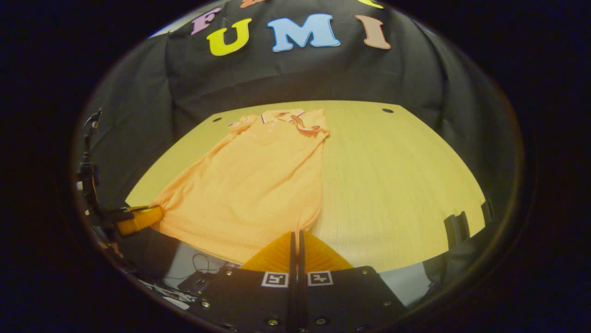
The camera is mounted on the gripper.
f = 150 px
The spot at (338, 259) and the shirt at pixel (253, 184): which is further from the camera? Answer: The shirt at pixel (253, 184), by depth.
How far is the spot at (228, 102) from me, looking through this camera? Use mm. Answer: 735 mm from the camera.
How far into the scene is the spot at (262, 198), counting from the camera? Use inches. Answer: 9.8 in, roughly.
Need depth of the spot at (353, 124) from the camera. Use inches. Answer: Roughly 16.9 in from the viewpoint.
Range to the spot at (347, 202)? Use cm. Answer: Roughly 22.7 cm from the viewpoint.
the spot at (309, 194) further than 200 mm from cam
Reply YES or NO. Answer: YES
